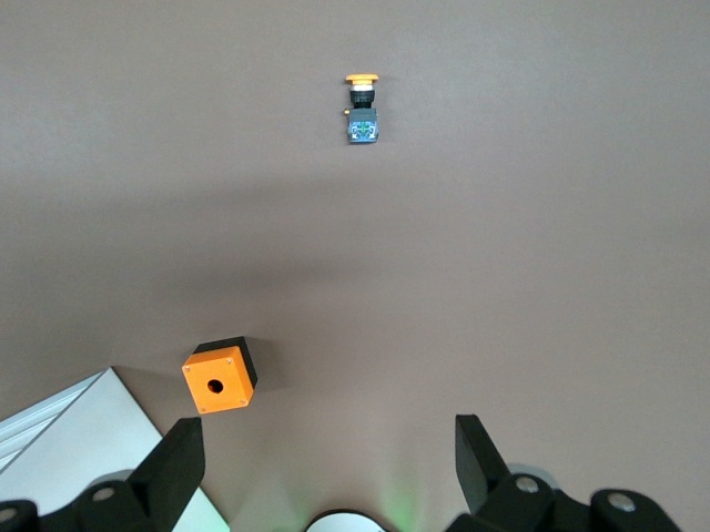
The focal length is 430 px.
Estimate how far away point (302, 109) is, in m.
0.53
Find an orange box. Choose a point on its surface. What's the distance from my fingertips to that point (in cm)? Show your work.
Where the fingertips would meet: at (329, 424), depth ≈ 16.4 cm
Orange box: at (220, 374), depth ≈ 57.1 cm
Forward = object depth - fingertip depth = 57.1 - 16.4 = 40.7 cm
Right of the fingertips ≈ -17.2 cm
Down from the fingertips ≈ 8.2 cm
Distance = sqrt(forward^2 + right^2 + down^2) = sqrt(40.7^2 + (-17.2)^2 + 8.2^2) = 44.9 cm
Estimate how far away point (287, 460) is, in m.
0.69
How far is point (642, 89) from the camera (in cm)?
51.5
